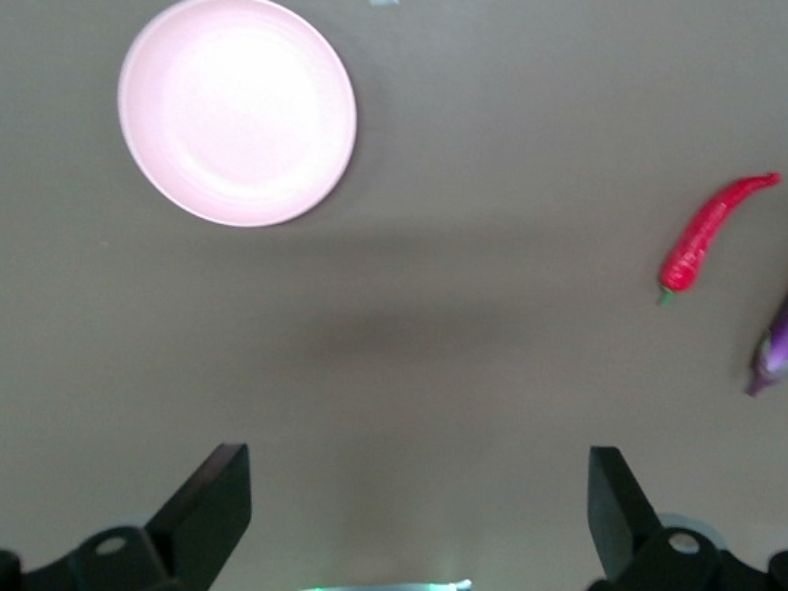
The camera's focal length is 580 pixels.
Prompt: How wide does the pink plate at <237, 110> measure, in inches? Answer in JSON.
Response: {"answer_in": 8}

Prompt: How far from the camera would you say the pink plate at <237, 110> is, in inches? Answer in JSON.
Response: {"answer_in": 20}

